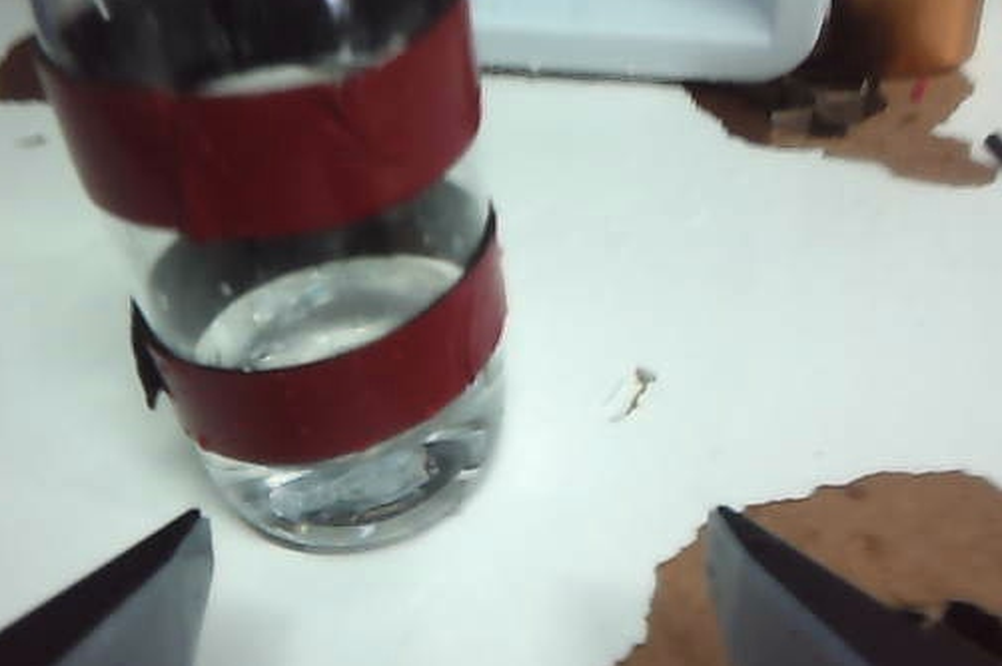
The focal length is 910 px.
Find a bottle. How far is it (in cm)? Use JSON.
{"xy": [258, 70], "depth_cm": 11.3}
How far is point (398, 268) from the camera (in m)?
0.14
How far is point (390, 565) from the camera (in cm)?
17.4
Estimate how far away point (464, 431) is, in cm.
17.0
